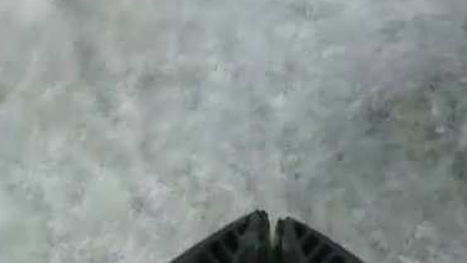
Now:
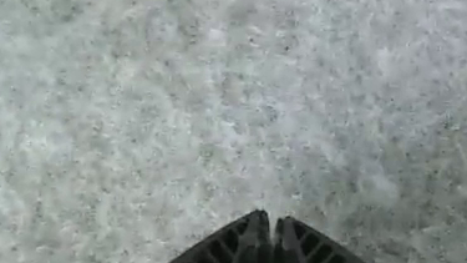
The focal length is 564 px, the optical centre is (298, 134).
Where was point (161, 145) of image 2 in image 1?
[96, 202]
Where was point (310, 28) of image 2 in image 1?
[213, 84]
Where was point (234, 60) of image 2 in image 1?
[149, 120]
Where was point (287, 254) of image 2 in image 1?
on the gripper
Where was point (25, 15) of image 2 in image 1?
out of view
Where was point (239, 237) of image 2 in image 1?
on the gripper
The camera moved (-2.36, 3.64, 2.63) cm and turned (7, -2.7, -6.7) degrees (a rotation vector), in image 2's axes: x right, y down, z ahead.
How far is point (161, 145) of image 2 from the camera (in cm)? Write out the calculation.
Same point in image 1: (96, 202)
Lens distortion: small
Corrected for the turn = (96, 202) rotated by (-7, 2.7, 6.7) degrees = (111, 249)
Parallax in y = 249 - 145 = 104 px
Pixels from centre = 249 - 134 = 115 px
Depth = (focal length * move down - pixels from centre * move ahead) / parallax = (564 * 3.64 - 115 * 2.63) / 104 = (2052.96 - 302.45) / 104 = 1750.51 / 104 = 16.8 cm
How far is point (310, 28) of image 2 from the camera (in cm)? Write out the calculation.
Same point in image 1: (213, 84)
Lens distortion: small
Corrected for the turn = (213, 84) rotated by (-7, 2.7, 6.7) degrees = (243, 145)
Parallax in y = 145 - 28 = 117 px
Pixels from centre = 145 - 134 = 11 px
Depth = (focal length * move down - pixels from centre * move ahead) / parallax = (564 * 3.64 - 11 * 2.63) / 117 = (2052.96 - 28.93) / 117 = 2024.03 / 117 = 17.3 cm
